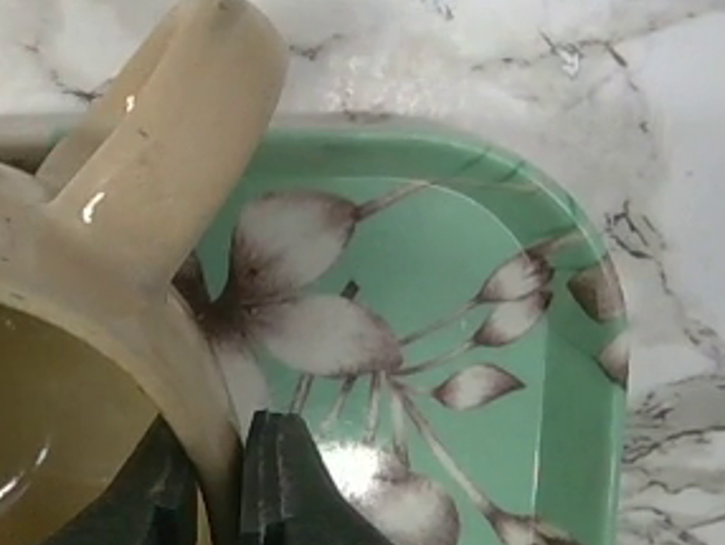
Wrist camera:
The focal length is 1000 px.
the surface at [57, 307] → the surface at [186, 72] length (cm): 3.7
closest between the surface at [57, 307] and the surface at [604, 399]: surface at [57, 307]
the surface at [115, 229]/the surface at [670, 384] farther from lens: surface at [670, 384]
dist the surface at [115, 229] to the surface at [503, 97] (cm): 10.2
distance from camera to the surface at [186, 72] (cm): 12.8
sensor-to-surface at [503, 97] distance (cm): 20.1
